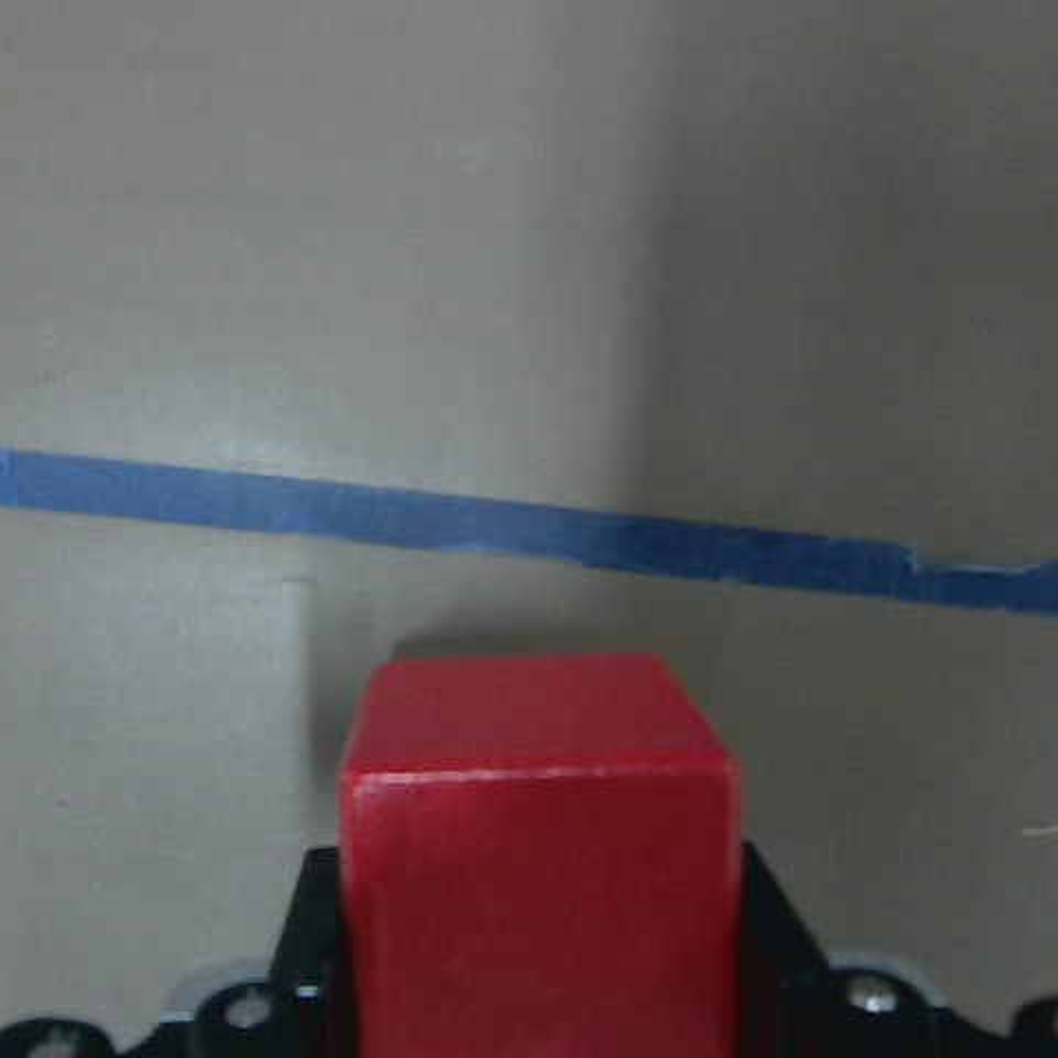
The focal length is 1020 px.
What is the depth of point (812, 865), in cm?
19.0
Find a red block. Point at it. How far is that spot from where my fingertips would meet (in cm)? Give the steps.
Where the fingertips would meet: at (525, 898), depth ≈ 16.0 cm
Red block: at (541, 814), depth ≈ 13.4 cm
Forward = object depth − fingertip depth = 13.4 − 16.0 = -2.6 cm
Right of the fingertips ≈ 0.0 cm
Down from the fingertips ≈ -2.1 cm
Total distance = √(forward² + right² + down²) = √((-2.6)² + 0.0² + (-2.1)²) = 3.3 cm
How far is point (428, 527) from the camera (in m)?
0.18
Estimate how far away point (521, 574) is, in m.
0.18
